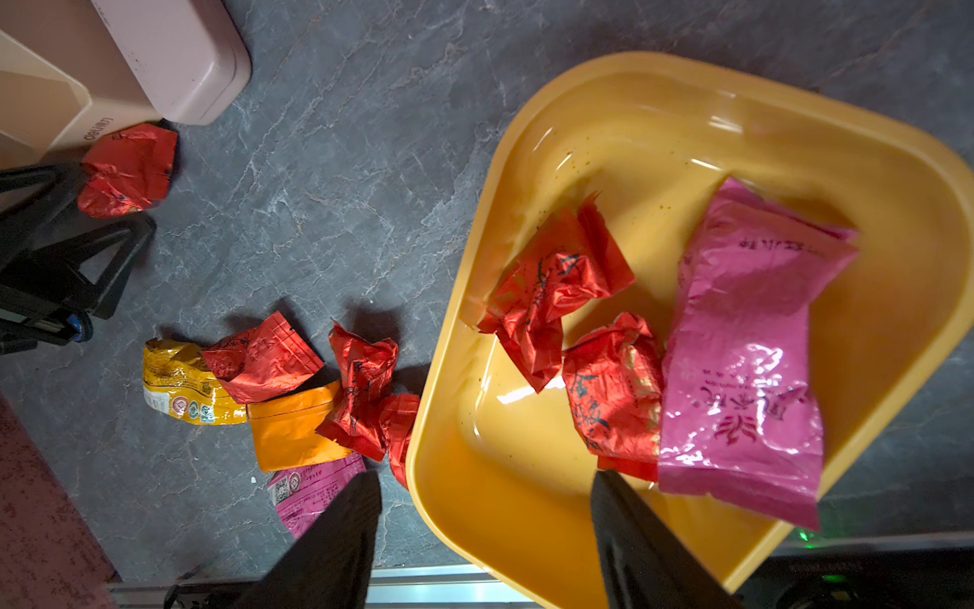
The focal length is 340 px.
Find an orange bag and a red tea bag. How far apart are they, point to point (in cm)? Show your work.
Orange bag: at (285, 419), depth ≈ 27.7 cm
Red tea bag: at (569, 267), depth ≈ 15.7 cm
Offset in the image plane ≈ 22.5 cm
Depth offset = 27.7 - 15.7 = 12.0 cm
Straight-line distance = √(offset in the image plane² + depth offset²) = √(22.5² + 12.0²) = 25.5 cm
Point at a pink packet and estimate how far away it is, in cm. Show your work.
Location: (742, 419)
Edge pixels: (732, 503), (775, 203)
Span in pixels = √((775 - 732)² + (503 - 203)²) = 303 px
Real span ≈ 12.3 cm
Depth = focal length × real span / span in pixels = 340 × 12.3 / 303 = 13.8 cm
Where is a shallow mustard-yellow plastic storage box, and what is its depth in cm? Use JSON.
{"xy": [640, 128], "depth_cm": 16.7}
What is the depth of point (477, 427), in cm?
25.0
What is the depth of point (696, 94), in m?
0.122
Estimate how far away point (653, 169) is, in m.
0.175
